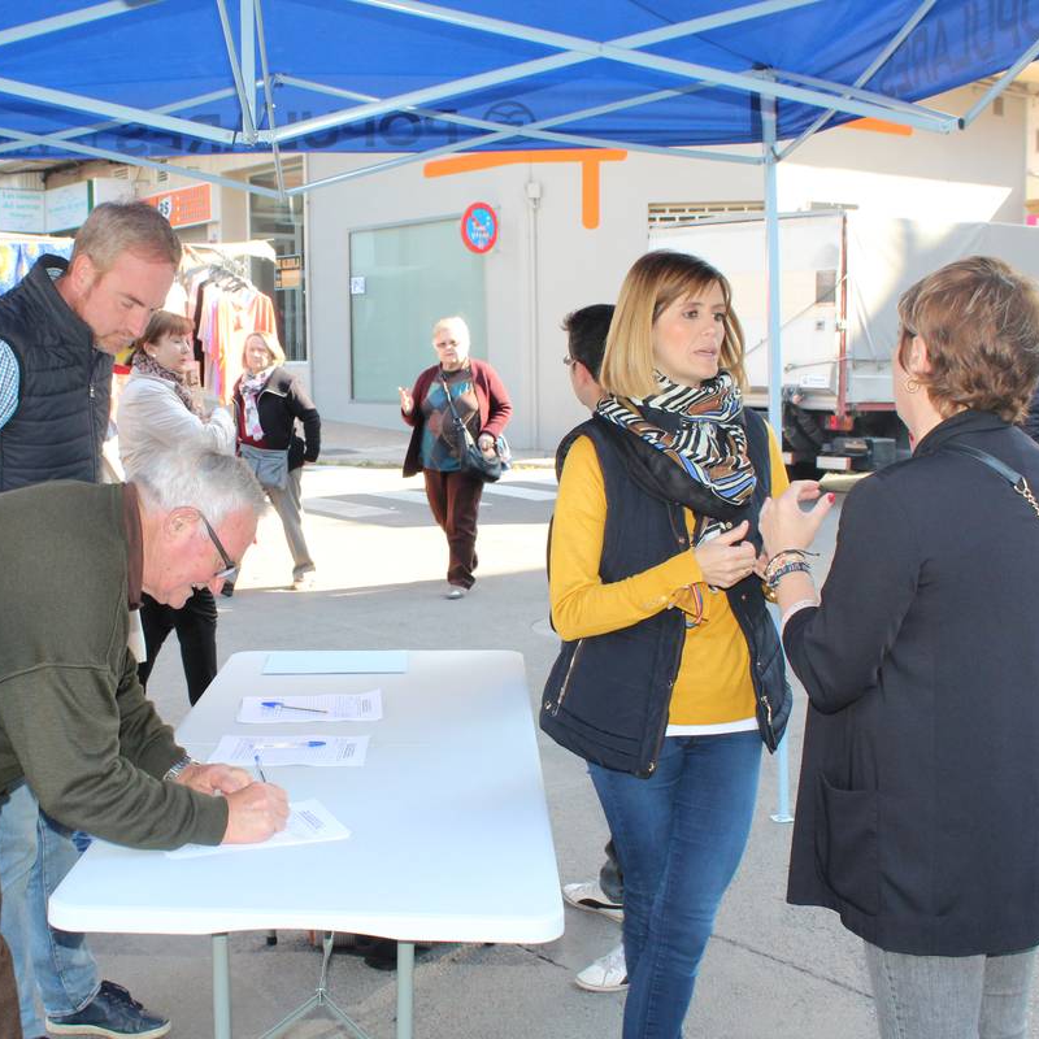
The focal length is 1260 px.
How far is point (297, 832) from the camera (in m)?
2.174
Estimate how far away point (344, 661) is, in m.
3.318
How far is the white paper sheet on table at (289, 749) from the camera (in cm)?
261.3
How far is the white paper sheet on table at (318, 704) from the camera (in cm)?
291.0
